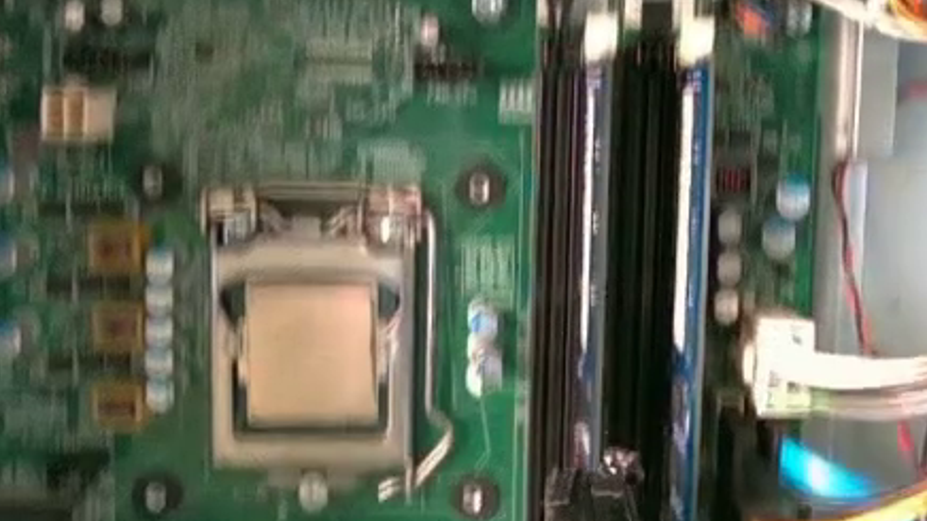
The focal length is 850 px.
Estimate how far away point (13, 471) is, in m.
0.198
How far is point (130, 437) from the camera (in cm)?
19.9
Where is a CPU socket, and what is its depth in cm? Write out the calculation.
Position in the image: (315, 258)
Edges: (301, 469), (315, 186)
Size in pixels = √((315 − 301)² + (469 − 186)²) = 283 px
Actual size ≈ 6.7 cm
Distance from the camera = focal length × actual size / size in pixels = 850 × 6.7 / 283 = 20.1 cm
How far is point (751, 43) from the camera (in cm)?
20.1
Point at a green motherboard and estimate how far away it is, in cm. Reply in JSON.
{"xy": [196, 230], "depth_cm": 19.5}
